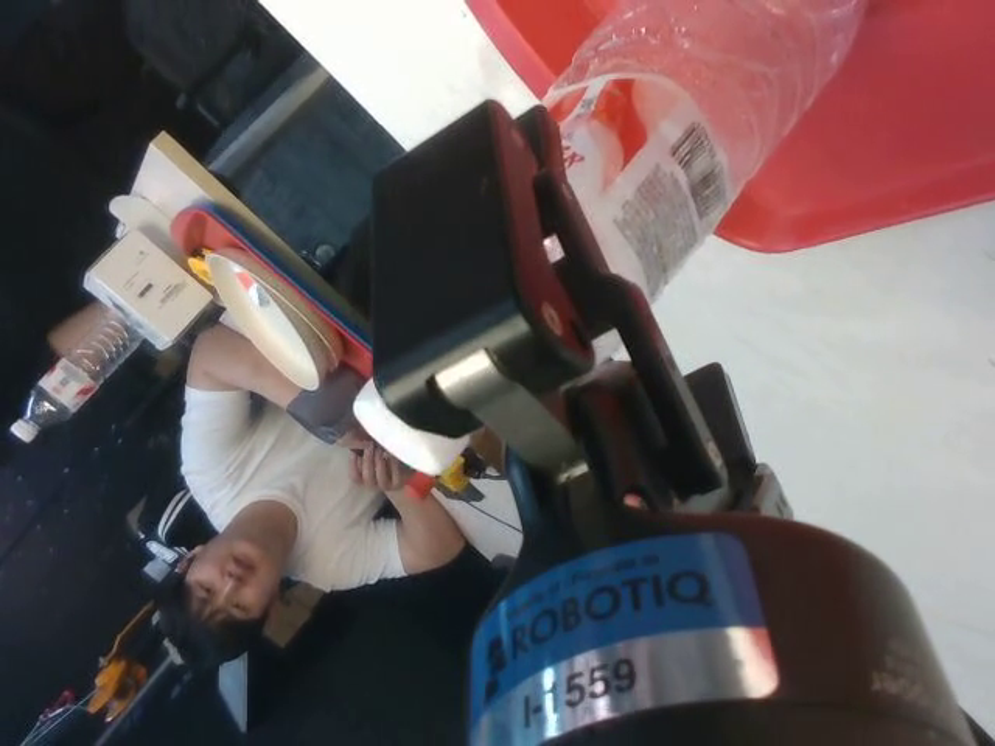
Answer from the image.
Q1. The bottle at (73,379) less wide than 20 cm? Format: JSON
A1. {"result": true}

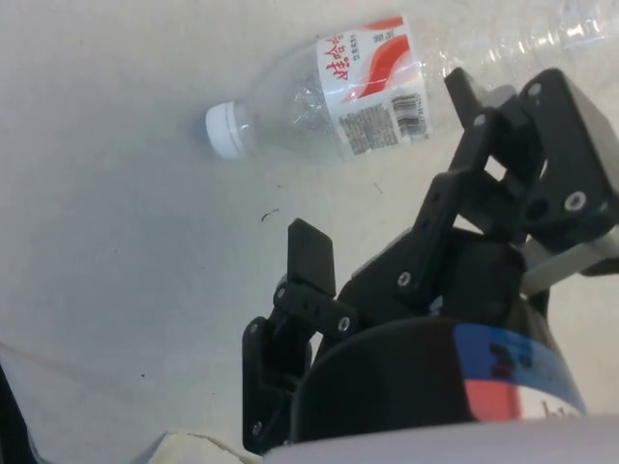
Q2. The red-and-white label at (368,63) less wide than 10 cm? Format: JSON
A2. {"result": true}

